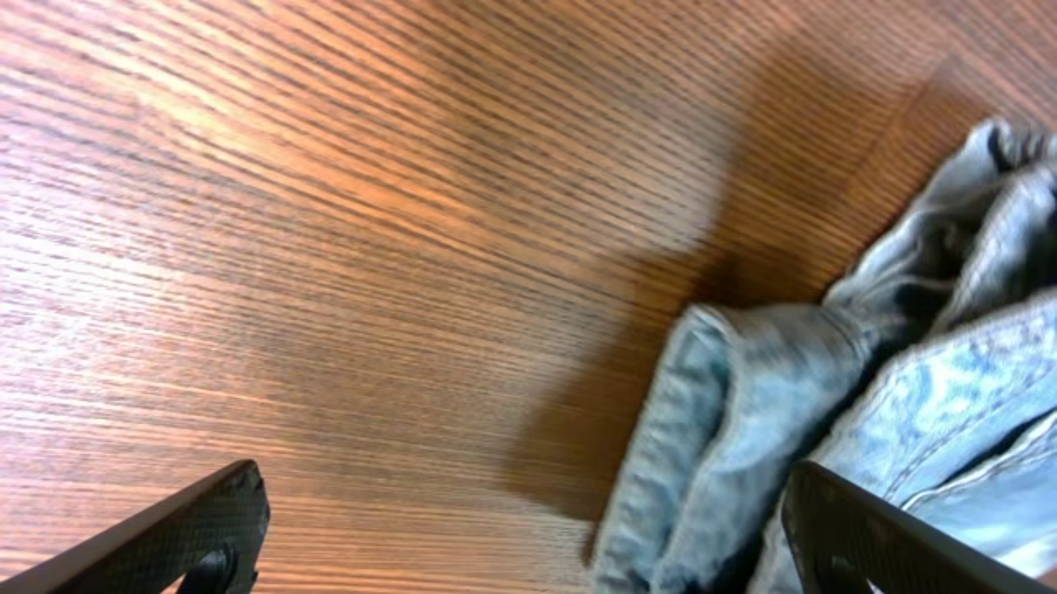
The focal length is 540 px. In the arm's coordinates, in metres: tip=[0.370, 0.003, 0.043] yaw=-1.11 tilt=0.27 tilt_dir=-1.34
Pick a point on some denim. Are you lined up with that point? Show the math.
Denim: pixel (831, 396)
Spot straight below the gripper: (473, 325)
Error right in the image ≈ 0.089 m
Error up in the image ≈ -0.015 m
Image right, in the arm's axes = (cos(yaw), sin(yaw)) = (cos(-1.11), sin(-1.11)) = (0.445, -0.896)
Image up, in the arm's axes = (-sin(yaw), cos(yaw)) = (0.896, 0.445)
Move = error right · image right + error up · image up = 0.089 · (0.445, -0.896) + (-0.015) · (0.896, 0.445) = (0.026, -0.086) m
Target = tip + move = (0.370, 0.003) + (0.026, -0.086) = (0.396, -0.083) m
Length of the move = √(0.026² + (-0.086)²) = 0.090 m
Lined up (within 0.02 m)? 0.090 ≥ 0.02, so no
